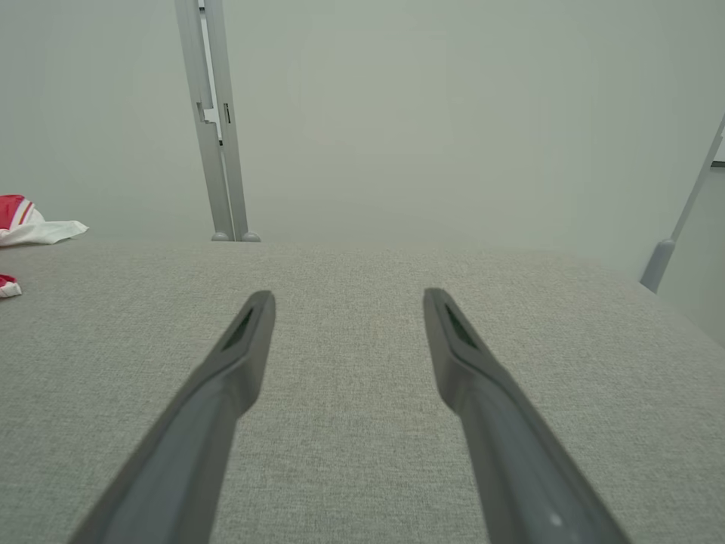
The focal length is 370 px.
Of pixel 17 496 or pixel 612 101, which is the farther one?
pixel 612 101

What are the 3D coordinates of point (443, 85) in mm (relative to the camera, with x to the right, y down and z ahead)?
(148, -342, 693)

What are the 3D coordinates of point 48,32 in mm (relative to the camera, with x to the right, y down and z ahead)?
(-567, -435, 608)

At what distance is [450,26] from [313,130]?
29.6 centimetres

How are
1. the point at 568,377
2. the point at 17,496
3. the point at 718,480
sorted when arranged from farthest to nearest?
the point at 568,377
the point at 718,480
the point at 17,496

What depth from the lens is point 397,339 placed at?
0.306 metres

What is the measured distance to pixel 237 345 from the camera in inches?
3.35

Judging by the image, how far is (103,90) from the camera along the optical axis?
26.03 inches

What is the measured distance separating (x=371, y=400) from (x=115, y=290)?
0.271 metres

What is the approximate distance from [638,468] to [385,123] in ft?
2.120

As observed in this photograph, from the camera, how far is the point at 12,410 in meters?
0.220

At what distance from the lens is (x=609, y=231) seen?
0.859 metres

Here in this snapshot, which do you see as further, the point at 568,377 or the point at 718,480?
the point at 568,377

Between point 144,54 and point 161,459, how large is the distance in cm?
80.6

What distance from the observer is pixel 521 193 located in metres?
0.804

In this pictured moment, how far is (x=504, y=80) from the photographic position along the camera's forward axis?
2.278ft

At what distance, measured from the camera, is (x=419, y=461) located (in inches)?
8.57
